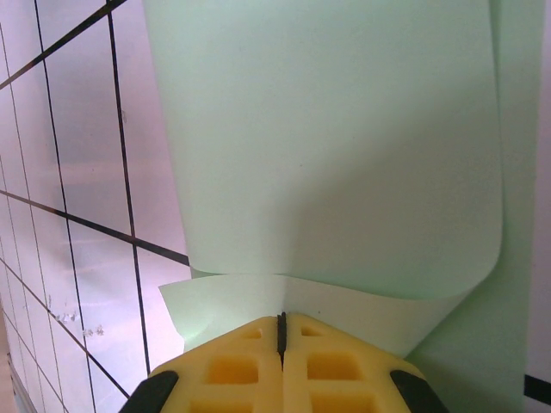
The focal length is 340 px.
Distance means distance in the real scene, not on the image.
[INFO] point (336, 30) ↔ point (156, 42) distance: 0.075 m
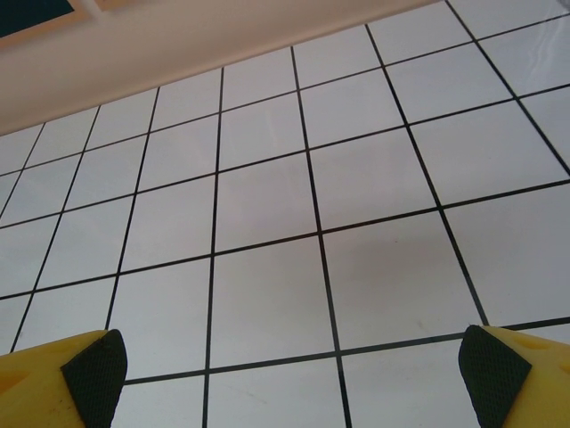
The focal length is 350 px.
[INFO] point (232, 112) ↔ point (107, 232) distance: 0.198 m
